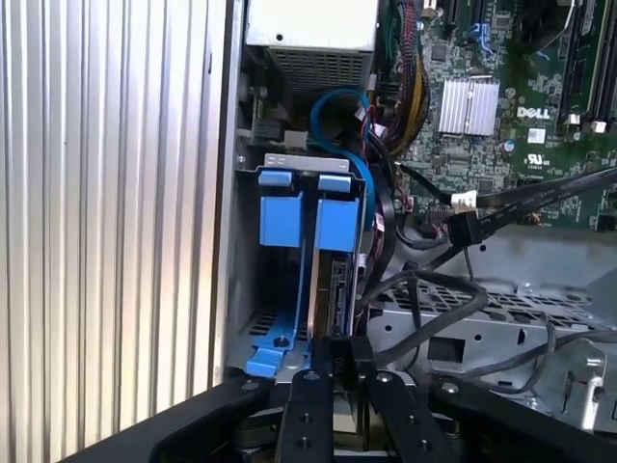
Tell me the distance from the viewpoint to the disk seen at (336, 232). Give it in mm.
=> approximately 199 millimeters
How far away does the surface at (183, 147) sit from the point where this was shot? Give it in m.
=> approximately 0.360 meters
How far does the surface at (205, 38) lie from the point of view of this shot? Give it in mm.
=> approximately 348 millimeters
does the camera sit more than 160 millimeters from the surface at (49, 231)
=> yes
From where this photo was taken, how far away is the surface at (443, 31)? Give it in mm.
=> approximately 305 millimeters
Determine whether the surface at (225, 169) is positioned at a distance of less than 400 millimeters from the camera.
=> yes
